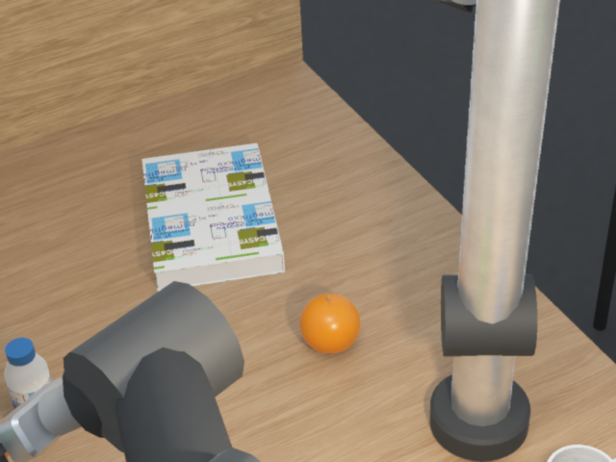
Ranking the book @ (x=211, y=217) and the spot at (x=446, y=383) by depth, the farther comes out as the book @ (x=211, y=217).
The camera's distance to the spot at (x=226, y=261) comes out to 1.47m.
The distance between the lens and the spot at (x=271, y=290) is 1.47m.
